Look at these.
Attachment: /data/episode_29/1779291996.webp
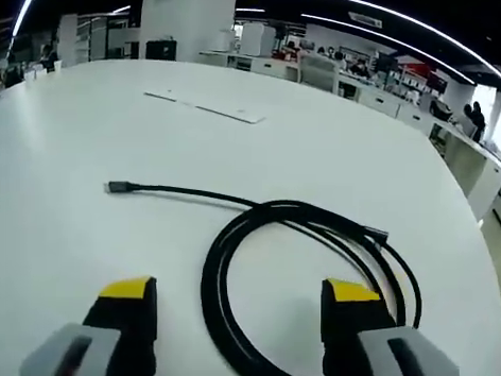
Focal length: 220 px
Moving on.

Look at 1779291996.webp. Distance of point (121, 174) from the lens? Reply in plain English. About 206 mm.
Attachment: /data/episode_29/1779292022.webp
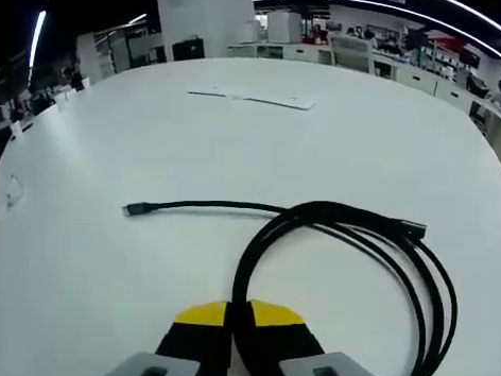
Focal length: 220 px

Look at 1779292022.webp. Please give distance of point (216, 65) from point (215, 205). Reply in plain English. 918 mm
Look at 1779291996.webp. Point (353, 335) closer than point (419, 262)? yes
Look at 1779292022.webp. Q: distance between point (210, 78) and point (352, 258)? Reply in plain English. Somewhere around 639 mm.
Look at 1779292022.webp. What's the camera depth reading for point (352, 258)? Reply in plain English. Estimated at 143 mm.
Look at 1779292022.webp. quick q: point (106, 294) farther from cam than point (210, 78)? no
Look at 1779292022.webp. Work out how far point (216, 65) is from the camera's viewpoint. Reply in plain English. Close to 895 mm.
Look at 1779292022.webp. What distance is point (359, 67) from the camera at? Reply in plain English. Point (359, 67) sits about 1527 mm away.
